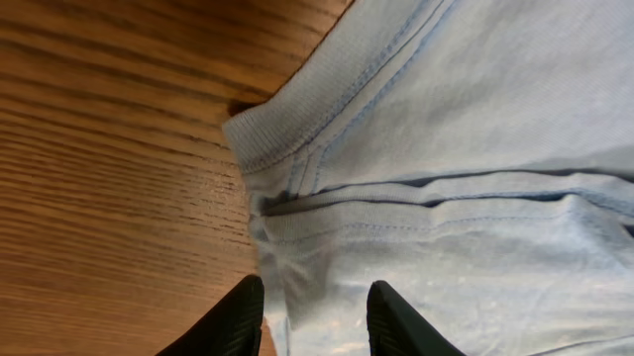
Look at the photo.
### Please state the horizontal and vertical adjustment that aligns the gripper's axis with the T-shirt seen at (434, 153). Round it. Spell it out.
Right by four centimetres / up by three centimetres.

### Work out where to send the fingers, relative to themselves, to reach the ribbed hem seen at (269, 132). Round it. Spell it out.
Left by two centimetres / up by four centimetres / forward by three centimetres.

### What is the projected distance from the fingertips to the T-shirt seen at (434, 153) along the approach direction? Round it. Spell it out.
Three centimetres.

